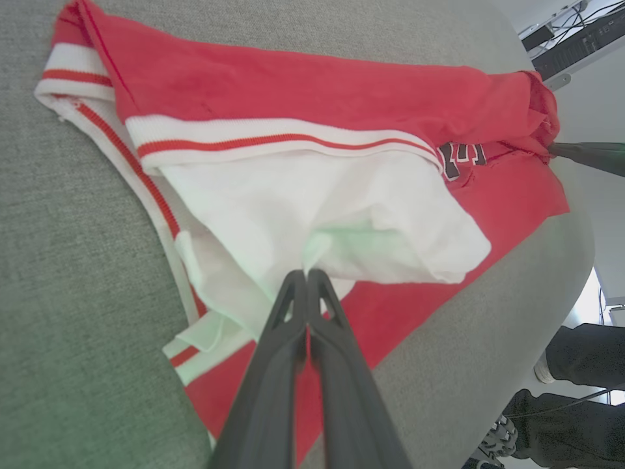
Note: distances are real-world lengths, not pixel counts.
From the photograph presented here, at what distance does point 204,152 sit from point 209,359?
84 millimetres

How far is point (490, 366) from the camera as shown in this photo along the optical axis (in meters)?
0.24

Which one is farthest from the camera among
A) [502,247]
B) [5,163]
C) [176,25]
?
[502,247]

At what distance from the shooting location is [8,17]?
11.9 cm

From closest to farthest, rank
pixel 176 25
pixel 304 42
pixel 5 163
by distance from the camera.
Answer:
pixel 5 163
pixel 176 25
pixel 304 42

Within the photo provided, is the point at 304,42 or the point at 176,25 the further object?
the point at 304,42

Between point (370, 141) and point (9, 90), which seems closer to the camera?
point (9, 90)

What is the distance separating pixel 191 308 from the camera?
12.8cm

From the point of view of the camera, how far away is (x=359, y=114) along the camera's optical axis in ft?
0.65

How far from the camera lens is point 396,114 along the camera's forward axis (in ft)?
0.71

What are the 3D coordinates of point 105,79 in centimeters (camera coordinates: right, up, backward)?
(-8.3, 6.2, -12.2)

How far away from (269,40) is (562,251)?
39.4 cm

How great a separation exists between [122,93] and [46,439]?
12.3 cm

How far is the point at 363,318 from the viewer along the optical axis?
0.18 meters

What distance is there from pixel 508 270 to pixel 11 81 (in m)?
0.35

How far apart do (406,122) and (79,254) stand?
202 millimetres

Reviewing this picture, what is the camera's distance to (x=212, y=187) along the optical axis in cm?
12.9

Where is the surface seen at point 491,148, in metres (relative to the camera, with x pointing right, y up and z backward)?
(0.166, 0.080, -0.289)

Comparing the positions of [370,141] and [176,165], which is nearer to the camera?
[176,165]

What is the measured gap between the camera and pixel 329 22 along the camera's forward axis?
0.23 metres

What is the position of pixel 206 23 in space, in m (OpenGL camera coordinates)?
(-0.059, 0.117, -0.168)

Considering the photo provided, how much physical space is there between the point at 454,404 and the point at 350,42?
0.27m

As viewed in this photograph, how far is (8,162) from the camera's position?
10.8 centimetres
